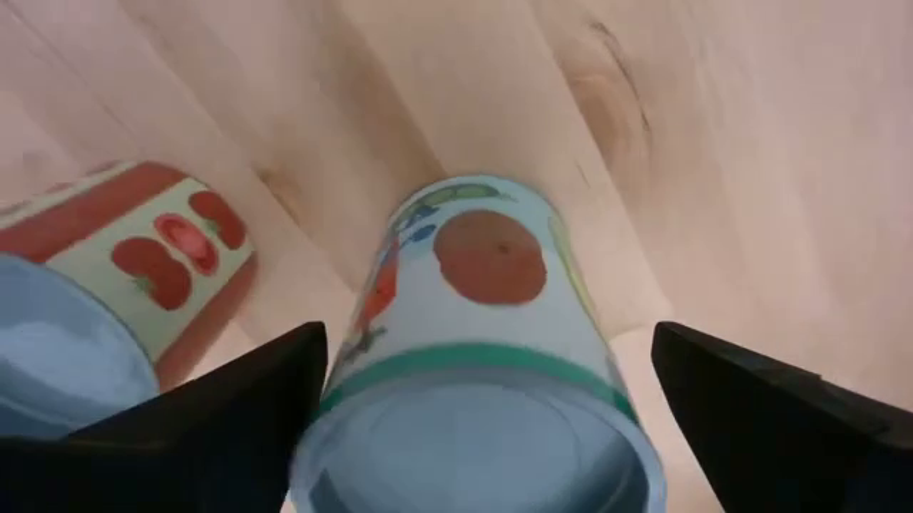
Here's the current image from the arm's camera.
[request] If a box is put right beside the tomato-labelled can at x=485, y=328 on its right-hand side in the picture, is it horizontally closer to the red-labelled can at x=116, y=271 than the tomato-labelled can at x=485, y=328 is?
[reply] No.
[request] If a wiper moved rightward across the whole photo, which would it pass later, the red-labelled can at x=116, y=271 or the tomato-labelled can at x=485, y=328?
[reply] The tomato-labelled can.
